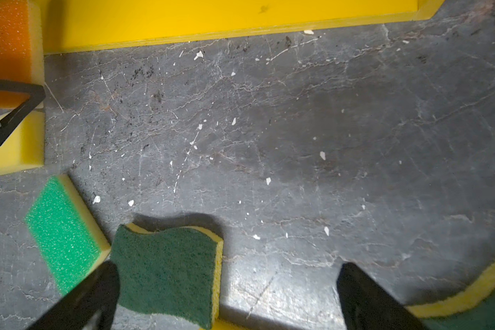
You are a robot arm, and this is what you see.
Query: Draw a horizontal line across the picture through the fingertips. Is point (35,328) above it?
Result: No.
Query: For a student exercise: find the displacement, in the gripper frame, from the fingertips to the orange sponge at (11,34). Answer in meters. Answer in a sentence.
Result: The TCP reaches the orange sponge at (11,34) after a tool-frame translation of 0.244 metres to the left, 0.065 metres up and 0.230 metres forward.
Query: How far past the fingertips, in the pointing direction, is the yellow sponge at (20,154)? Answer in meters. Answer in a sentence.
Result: The gripper's remaining advance to be level with the yellow sponge at (20,154) is 0.201 metres.
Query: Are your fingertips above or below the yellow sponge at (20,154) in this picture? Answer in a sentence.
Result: The fingertips appear below the yellow sponge at (20,154) in the picture.
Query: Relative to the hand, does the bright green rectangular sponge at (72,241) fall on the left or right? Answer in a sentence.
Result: To line up with the bright green rectangular sponge at (72,241), the gripper must shift left.
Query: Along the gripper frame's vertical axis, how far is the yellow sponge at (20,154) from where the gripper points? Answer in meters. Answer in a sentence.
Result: The TCP, moving up or down in the gripper's frame to center on the yellow sponge at (20,154), needs to go 0.065 metres down.
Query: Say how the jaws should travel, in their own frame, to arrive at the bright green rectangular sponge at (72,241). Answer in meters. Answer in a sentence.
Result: The hand-frame displacement from the fingertips to the bright green rectangular sponge at (72,241) is 0.170 metres to the left, 0.126 metres down and 0.124 metres forward.
